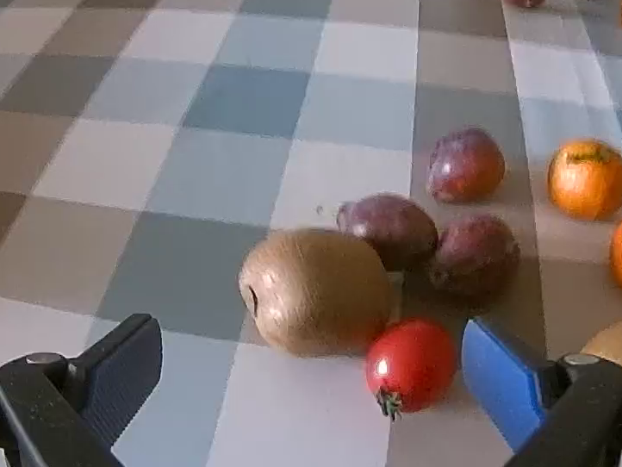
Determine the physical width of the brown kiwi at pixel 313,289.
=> about 6 centimeters
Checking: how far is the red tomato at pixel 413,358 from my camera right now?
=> about 22 centimeters
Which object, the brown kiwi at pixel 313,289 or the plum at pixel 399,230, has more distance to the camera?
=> the plum
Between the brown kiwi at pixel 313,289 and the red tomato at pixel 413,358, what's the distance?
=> about 4 centimeters
